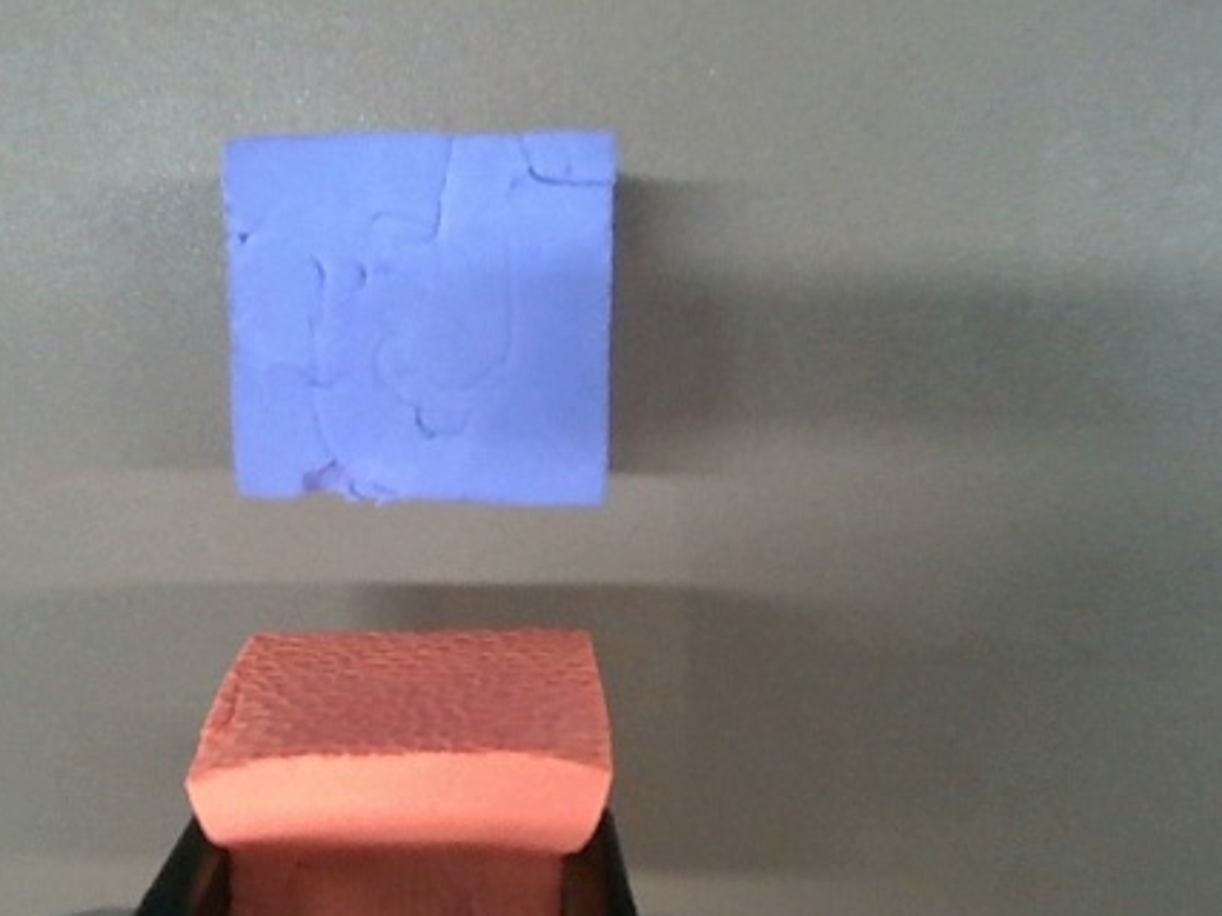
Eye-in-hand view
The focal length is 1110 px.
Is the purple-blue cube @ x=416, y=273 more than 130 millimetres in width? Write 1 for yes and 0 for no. 0
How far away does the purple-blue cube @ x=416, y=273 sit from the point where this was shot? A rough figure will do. 7 inches.
